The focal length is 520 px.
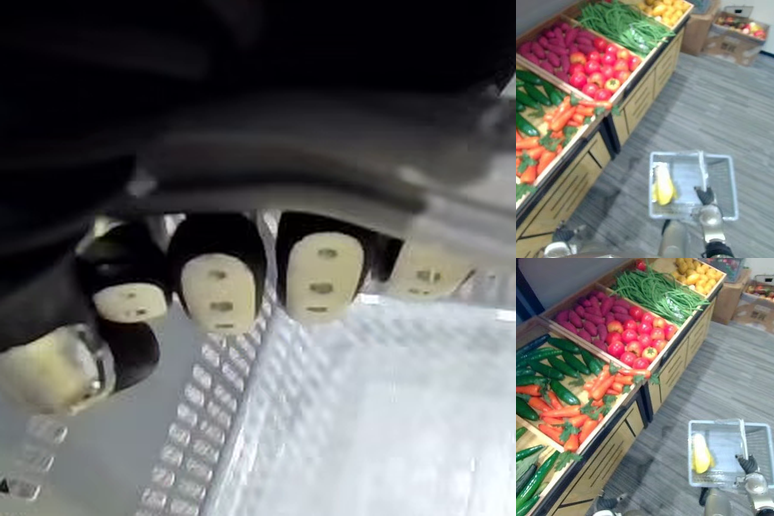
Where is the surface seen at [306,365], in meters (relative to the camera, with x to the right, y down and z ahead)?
(0.037, 0.081, 0.391)

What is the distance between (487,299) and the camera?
0.364 meters

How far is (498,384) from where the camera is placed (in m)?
0.336

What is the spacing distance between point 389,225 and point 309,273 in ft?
0.086

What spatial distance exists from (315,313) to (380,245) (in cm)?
2.0

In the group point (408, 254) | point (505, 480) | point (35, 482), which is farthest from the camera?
point (505, 480)

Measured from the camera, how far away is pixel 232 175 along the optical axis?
0.071 metres

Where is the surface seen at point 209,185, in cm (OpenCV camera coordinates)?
(-0.7, -1.0, 7.3)

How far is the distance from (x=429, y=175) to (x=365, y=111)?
11 mm

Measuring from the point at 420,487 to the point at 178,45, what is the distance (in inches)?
12.95

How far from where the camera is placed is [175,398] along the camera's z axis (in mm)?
311

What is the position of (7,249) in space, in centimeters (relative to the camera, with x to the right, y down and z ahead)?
(-3.0, -0.1, 6.1)

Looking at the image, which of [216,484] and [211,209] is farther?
[216,484]

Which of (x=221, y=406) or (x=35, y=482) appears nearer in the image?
(x=35, y=482)

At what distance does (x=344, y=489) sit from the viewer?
13.15 inches

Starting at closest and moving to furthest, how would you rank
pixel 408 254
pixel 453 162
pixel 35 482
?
pixel 453 162 → pixel 408 254 → pixel 35 482

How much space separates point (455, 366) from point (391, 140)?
12.68 inches

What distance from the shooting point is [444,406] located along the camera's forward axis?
13.47 inches

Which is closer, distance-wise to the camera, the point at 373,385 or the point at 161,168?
the point at 161,168

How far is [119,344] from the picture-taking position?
0.103 metres

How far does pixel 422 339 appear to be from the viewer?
0.372 m

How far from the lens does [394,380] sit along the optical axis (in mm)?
364

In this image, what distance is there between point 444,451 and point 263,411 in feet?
0.422
